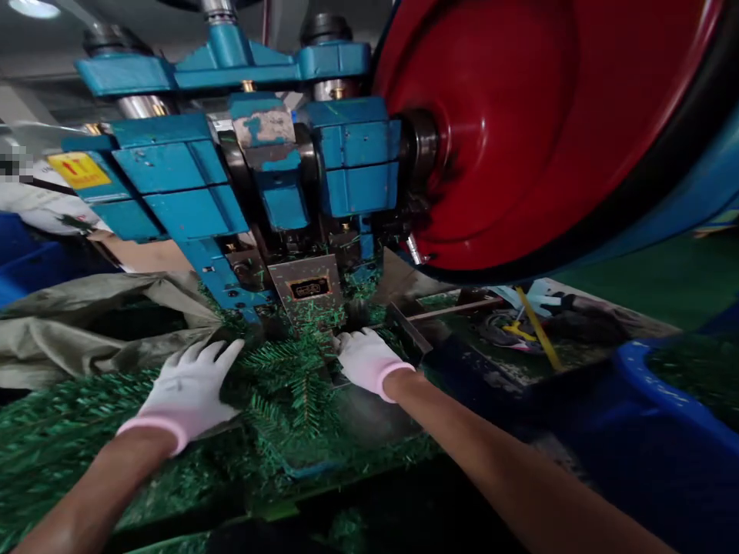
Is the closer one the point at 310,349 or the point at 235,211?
the point at 235,211

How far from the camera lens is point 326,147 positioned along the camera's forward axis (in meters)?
0.17

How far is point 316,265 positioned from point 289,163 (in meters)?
0.12

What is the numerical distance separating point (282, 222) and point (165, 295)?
67.9 cm

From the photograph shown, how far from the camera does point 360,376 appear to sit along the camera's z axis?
355mm

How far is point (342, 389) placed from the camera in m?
0.41

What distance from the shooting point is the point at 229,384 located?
0.32 meters

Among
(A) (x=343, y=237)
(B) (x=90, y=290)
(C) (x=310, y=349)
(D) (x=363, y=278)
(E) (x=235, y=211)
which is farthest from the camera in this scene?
(B) (x=90, y=290)

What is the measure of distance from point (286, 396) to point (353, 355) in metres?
0.16

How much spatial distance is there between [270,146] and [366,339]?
375 mm

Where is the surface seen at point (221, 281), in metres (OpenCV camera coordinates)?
(-0.172, 0.007, 0.256)

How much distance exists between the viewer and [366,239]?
292 mm

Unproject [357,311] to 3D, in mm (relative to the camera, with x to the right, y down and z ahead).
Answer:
(-26, 93, 492)

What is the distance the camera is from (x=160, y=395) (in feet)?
0.81

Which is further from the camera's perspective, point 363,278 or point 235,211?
point 363,278

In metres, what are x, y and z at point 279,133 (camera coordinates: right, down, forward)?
(-0.059, -0.125, 0.151)

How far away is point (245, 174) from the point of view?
16.9 centimetres

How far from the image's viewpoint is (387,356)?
15.08 inches

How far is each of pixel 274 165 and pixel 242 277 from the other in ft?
0.56

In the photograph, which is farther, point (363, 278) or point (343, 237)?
point (363, 278)

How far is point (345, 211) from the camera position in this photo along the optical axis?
0.661ft

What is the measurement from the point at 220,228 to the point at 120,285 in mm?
829

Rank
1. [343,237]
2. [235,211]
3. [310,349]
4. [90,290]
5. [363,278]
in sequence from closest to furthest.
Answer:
[235,211] < [343,237] < [363,278] < [310,349] < [90,290]
